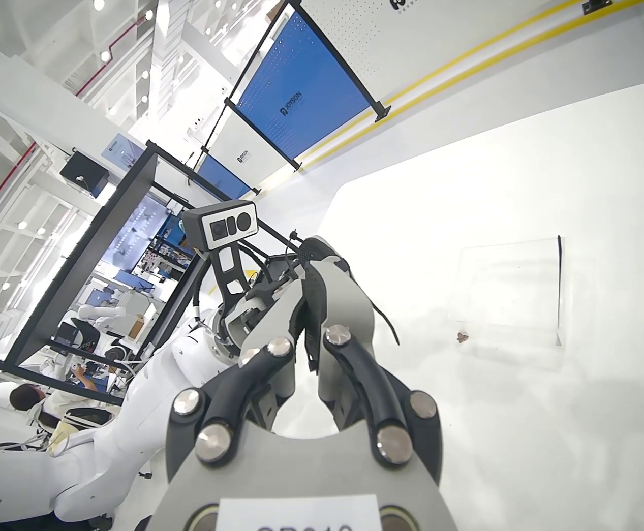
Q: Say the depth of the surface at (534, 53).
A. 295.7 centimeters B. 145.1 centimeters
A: B.
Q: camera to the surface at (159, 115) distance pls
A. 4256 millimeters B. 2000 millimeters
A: A.
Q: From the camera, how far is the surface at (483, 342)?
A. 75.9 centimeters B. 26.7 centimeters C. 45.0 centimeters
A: B.
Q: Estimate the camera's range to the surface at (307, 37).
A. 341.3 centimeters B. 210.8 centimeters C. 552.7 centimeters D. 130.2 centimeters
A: B.
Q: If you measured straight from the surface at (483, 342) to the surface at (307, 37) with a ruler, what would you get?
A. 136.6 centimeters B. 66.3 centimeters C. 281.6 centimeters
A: C.
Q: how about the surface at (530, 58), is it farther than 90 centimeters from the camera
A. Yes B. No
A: A.
